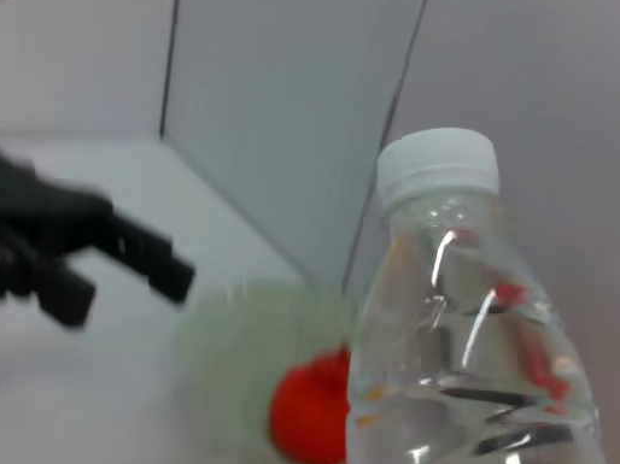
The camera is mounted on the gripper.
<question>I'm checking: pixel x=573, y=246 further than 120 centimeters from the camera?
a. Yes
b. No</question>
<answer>b.</answer>
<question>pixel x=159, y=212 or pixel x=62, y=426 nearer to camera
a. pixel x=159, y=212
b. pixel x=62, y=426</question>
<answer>b.</answer>
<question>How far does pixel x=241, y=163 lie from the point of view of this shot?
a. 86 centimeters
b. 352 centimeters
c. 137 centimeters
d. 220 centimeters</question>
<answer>a.</answer>
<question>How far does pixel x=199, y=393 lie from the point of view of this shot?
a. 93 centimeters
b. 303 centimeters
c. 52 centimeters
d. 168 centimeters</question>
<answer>c.</answer>
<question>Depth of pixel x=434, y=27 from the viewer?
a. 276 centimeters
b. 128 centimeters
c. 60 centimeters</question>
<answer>c.</answer>
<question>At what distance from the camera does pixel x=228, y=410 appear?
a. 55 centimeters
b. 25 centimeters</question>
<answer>a.</answer>
